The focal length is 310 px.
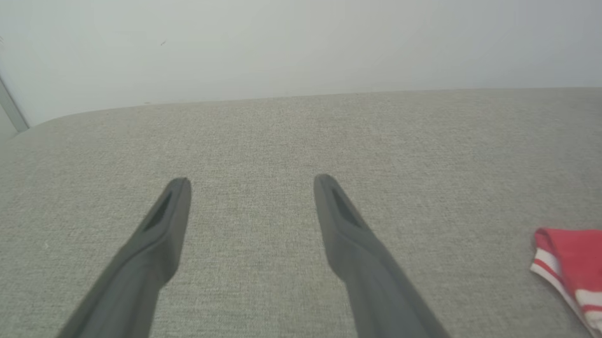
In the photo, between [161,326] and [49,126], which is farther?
[49,126]

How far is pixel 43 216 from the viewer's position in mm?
231

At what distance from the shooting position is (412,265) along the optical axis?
0.195 meters

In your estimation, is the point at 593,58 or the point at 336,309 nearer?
the point at 336,309

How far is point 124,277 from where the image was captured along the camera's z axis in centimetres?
6.7

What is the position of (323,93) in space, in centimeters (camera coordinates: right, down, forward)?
(4.2, -14.5, 59.9)

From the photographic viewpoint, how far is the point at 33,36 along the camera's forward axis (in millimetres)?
511

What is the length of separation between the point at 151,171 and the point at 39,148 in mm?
178

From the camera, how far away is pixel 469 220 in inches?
8.74

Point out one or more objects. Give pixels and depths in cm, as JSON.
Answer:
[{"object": "pale wall", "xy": [275, 20], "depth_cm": 51.9}, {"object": "garment", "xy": [593, 262], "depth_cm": 17.6}]

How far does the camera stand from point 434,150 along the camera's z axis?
29.0 cm

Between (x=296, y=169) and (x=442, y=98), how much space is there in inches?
9.20

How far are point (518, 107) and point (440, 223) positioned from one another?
23.5cm

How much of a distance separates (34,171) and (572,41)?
0.818 metres

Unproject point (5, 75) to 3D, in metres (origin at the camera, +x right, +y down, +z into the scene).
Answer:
(-0.596, -0.190, 0.552)

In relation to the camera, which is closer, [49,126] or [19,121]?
[49,126]

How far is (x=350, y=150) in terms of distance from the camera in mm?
291

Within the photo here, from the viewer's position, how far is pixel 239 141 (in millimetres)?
312
